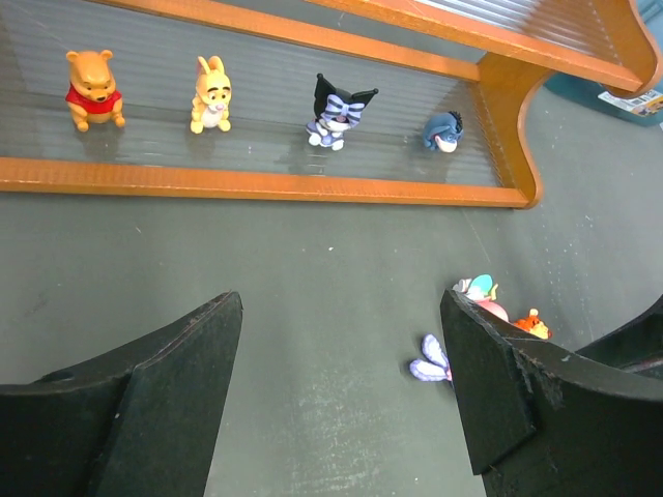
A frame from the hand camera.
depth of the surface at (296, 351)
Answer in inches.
~11.5 inches

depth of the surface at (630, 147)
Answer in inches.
~24.9 inches

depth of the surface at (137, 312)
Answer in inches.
~10.1 inches

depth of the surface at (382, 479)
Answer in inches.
~11.2 inches

